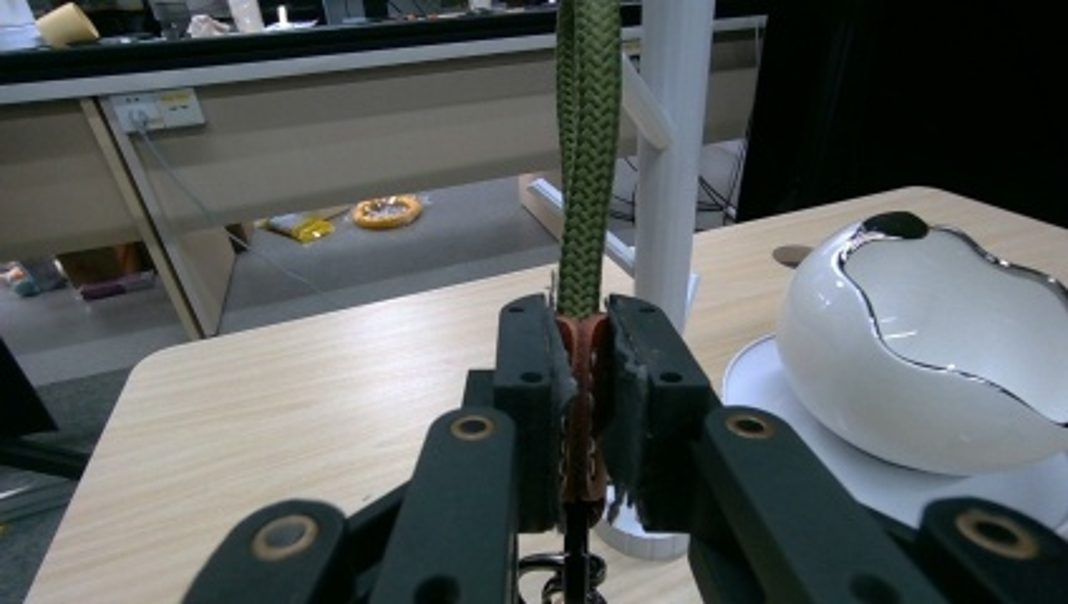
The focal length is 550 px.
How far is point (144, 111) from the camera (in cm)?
121.8
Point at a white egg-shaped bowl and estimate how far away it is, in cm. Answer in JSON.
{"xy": [920, 328], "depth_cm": 30.3}
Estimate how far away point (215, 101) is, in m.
1.27
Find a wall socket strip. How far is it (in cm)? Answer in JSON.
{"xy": [164, 109], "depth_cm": 122.8}
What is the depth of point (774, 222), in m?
0.56
